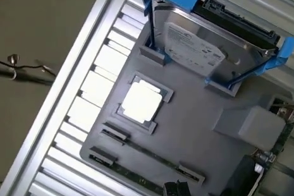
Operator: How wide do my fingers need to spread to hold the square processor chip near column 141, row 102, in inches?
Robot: 1.7 inches
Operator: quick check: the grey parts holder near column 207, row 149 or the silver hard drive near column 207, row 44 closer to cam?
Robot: the silver hard drive
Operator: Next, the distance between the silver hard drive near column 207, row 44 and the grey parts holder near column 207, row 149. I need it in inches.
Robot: 6.2 inches
